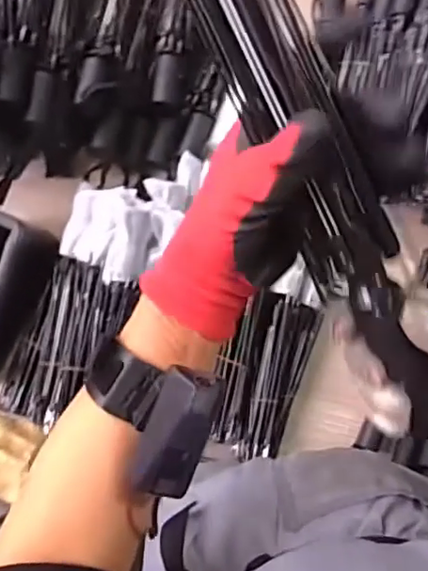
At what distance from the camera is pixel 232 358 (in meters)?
0.660

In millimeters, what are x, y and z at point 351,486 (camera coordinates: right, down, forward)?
(109, 157, 430)

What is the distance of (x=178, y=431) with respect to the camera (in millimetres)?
292

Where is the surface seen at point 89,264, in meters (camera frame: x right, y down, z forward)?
(-0.129, -0.021, 0.639)

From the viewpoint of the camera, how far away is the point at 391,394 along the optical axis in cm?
30.9

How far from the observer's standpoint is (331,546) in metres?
0.320

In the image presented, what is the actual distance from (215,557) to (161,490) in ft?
0.535

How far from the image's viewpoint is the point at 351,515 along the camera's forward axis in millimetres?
400

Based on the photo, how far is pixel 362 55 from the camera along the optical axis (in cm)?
72.4

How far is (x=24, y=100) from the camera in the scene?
64.6cm

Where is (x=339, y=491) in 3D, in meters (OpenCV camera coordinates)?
(0.099, 0.160, 0.430)

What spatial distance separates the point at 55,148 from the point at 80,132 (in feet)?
0.264

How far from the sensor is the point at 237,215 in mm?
279

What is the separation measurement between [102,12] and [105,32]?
2.3cm

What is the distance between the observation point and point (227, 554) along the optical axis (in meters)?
0.428
